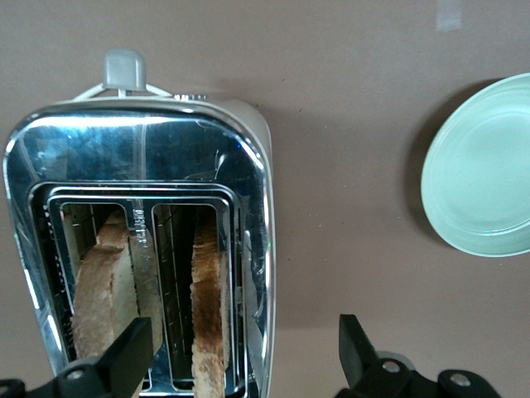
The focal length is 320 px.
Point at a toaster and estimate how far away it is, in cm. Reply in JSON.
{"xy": [146, 152], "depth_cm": 16.6}
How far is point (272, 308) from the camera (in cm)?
20.9
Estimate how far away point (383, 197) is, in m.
0.368
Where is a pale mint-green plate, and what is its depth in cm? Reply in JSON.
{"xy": [475, 177], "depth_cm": 35.3}
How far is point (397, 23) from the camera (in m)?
0.311
